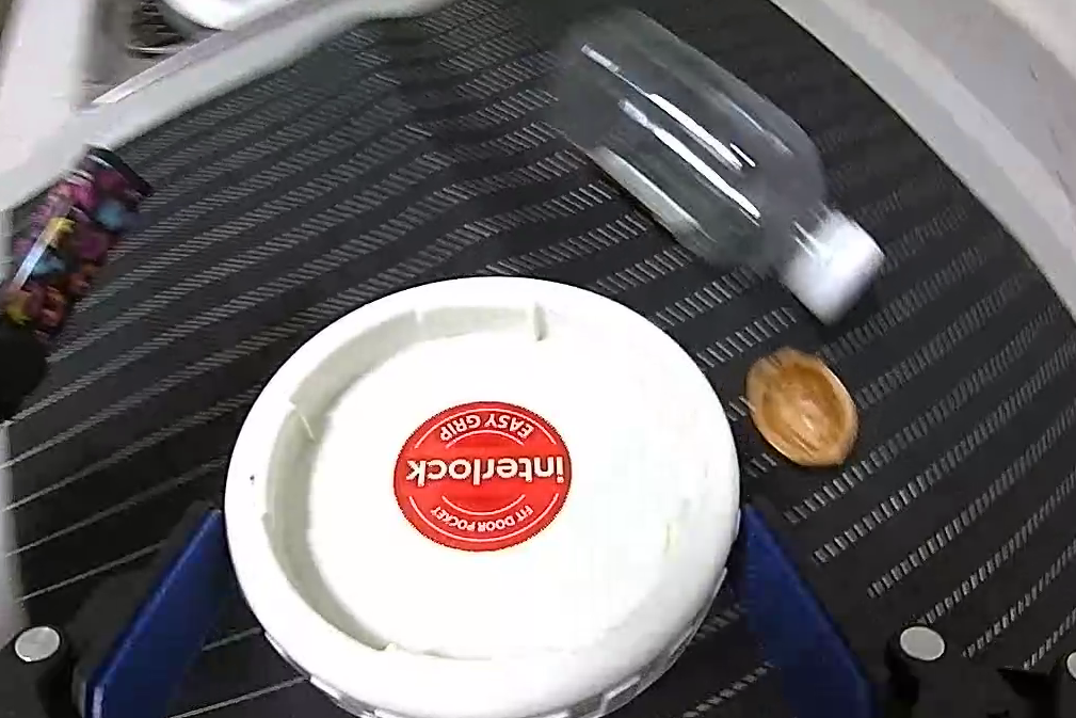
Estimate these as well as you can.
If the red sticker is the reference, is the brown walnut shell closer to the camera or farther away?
Farther
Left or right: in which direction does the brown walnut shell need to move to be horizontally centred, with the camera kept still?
Left
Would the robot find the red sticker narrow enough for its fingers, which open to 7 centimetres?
Yes
